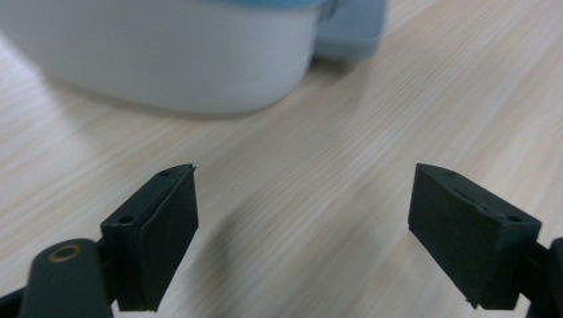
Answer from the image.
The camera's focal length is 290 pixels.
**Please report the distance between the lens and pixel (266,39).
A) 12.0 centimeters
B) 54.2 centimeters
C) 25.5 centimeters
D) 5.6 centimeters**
A

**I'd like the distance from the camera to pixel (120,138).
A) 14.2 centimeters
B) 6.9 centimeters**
A

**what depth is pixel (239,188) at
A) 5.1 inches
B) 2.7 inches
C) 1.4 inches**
A

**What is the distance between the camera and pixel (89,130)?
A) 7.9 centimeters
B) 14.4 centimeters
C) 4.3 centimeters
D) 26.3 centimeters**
B

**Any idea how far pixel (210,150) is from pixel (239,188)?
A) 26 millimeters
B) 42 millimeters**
A

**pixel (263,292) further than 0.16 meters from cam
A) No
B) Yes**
A

